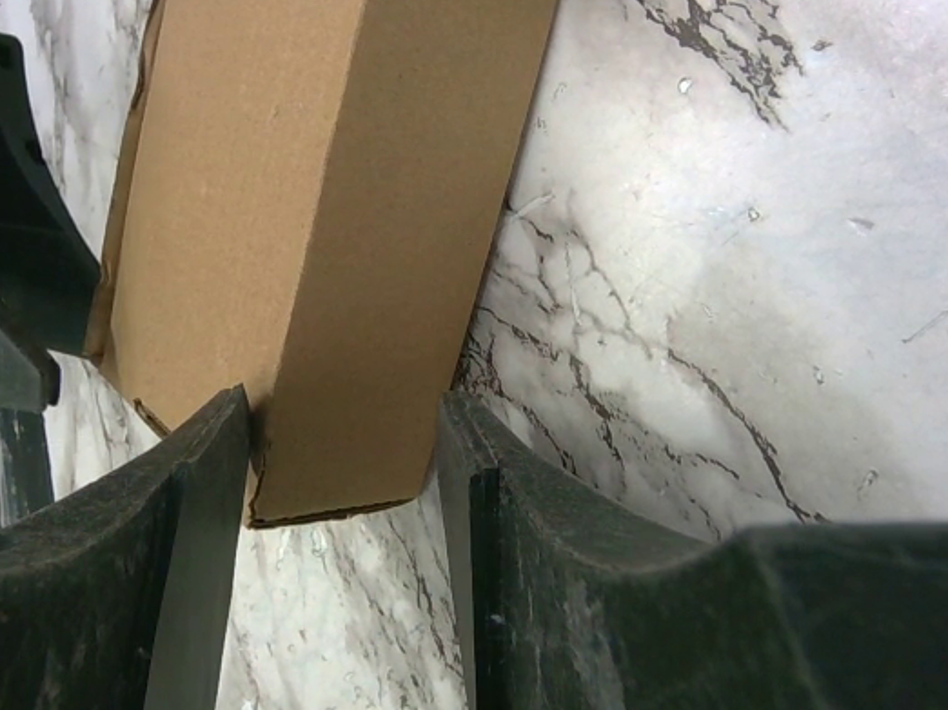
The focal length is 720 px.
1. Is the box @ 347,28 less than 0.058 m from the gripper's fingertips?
No.
